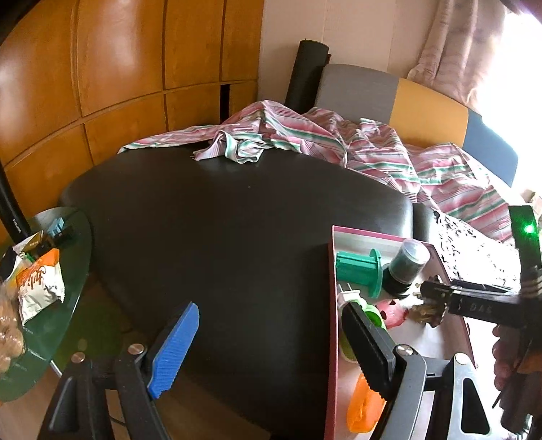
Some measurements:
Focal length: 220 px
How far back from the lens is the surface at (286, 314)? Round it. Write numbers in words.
nine inches
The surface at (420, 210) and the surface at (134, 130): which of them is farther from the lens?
the surface at (134, 130)
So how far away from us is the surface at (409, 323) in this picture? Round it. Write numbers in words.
eight inches
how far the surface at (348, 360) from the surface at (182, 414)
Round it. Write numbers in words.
seven inches
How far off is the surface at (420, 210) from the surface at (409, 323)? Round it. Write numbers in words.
thirteen inches
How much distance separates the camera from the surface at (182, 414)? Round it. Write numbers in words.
five inches
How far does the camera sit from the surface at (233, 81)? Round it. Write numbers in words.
forty-four inches
